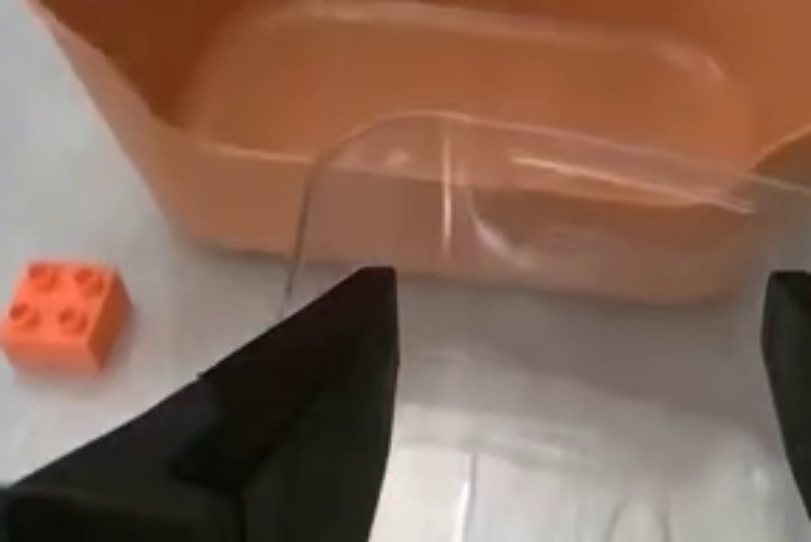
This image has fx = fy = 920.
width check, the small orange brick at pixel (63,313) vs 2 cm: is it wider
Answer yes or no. Yes.
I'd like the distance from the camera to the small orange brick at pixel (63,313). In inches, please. 12 in.
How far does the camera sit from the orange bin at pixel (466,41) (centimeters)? 44 cm.
